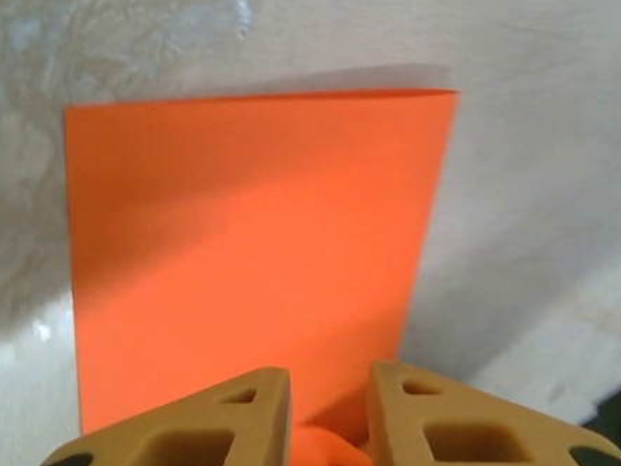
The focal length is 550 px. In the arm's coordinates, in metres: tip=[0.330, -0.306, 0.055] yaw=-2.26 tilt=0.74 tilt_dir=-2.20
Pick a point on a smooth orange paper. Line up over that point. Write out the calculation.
Smooth orange paper: at (249, 230)
Where the gripper would land: (207, 291)
Offset right in the picture ≈ 0.012 m
Offset up in the picture ≈ 0.011 m
Picture right, in the arm's axes = (cos(yaw), sin(yaw)) = (cos(-2.26), sin(-2.26)) = (-0.636, -0.772)
Picture up, in the arm's axes = (-sin(yaw), cos(yaw)) = (0.772, -0.636)
Move = offset right × picture right + offset up × picture up = 0.012 × (-0.636, -0.772) + 0.011 × (0.772, -0.636) = (0.001, -0.016) m
Goal = tip + move = (0.330, -0.306) + (0.001, -0.016) = (0.331, -0.322) m
Length of the move = √(0.001² + (-0.016)²) = 0.016 m
Lined up already (within 0.02 m)? 0.016 < 0.02, so yes
